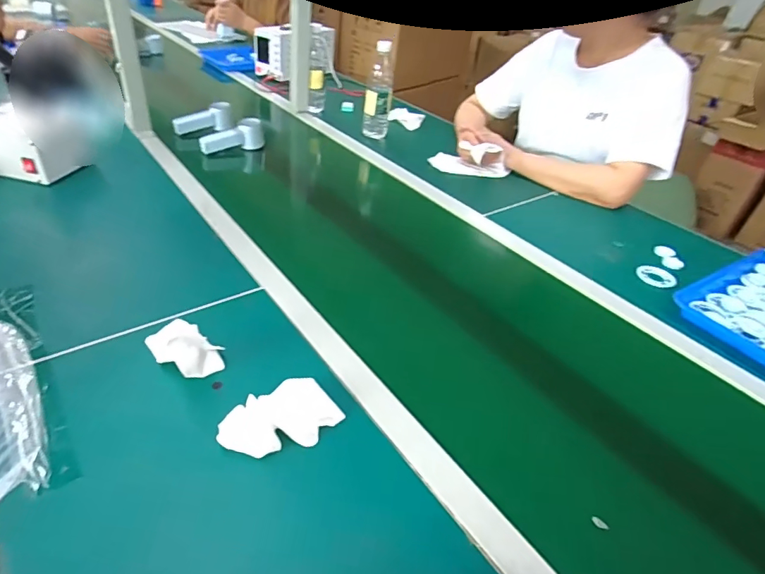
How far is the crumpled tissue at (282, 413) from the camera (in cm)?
49.4
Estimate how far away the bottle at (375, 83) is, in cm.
118.6
